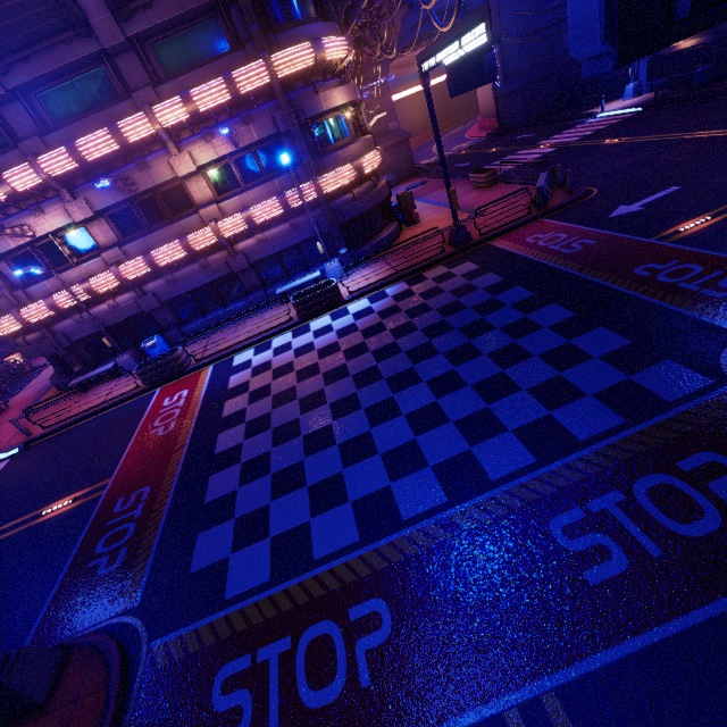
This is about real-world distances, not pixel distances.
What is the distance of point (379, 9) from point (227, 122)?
13.4 m

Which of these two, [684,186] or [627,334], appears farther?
[684,186]

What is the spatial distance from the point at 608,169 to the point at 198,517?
77.1ft

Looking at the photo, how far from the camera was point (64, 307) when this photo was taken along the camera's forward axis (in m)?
17.3

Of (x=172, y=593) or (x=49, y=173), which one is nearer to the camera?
(x=172, y=593)

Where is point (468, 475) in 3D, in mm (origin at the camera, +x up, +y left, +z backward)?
(-2181, -2048, -7086)

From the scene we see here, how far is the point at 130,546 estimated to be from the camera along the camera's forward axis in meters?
8.82

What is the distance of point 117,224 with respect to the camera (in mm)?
17359

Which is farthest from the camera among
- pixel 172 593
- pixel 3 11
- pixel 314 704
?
pixel 3 11

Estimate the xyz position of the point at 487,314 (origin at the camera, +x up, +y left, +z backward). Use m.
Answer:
(1.57, -3.95, -11.55)

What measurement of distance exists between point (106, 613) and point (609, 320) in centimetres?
1325

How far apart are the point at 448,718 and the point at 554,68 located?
4967 cm

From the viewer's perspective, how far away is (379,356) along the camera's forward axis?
11.8m

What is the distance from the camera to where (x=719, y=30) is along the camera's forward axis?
23.6 meters

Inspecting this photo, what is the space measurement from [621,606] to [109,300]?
71.7 feet

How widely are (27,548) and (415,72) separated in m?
78.1

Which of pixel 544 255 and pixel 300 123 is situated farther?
pixel 300 123

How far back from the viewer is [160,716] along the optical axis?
560 centimetres

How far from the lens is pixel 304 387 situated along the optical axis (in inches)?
468

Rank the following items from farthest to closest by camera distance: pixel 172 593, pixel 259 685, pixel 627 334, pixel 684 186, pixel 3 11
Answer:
pixel 684 186 > pixel 3 11 > pixel 627 334 > pixel 172 593 > pixel 259 685

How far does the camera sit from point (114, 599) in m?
7.72

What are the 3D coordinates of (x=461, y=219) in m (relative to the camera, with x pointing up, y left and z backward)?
(7.83, -5.36, -19.81)

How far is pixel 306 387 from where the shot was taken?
1188 cm
